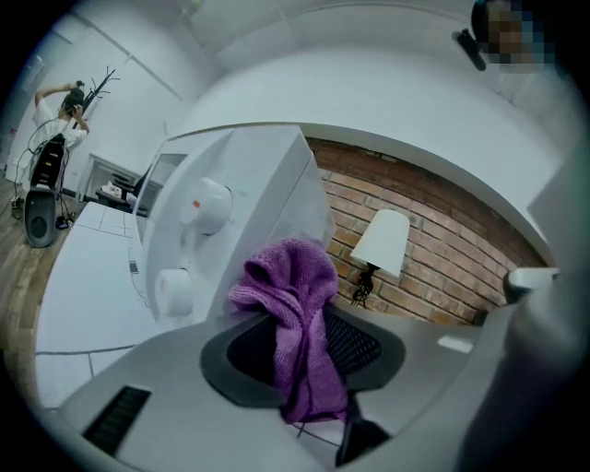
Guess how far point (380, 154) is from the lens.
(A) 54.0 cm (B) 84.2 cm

(A)

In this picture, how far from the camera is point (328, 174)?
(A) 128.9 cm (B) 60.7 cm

(B)

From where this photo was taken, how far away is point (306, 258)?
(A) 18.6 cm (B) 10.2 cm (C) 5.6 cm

(B)

